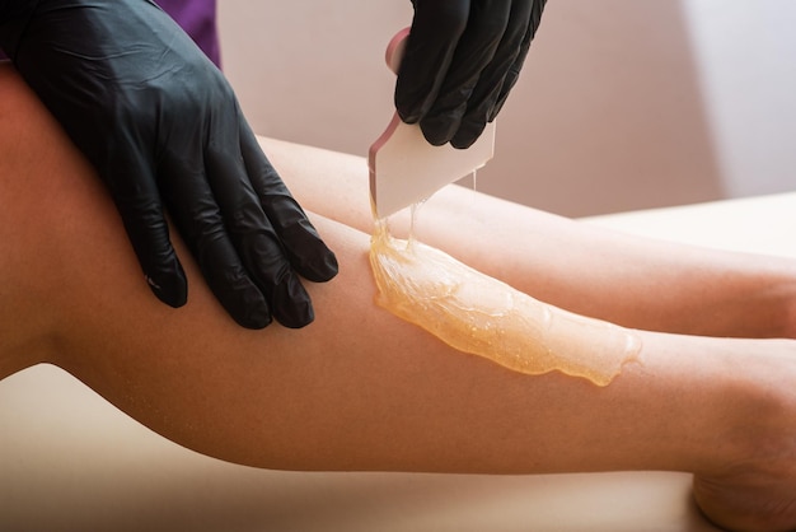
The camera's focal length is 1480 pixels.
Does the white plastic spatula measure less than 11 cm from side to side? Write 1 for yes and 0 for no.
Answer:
1
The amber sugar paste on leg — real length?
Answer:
Roughly 12.6 cm.
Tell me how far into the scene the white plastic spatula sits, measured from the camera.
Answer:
About 63.8 cm from the camera.
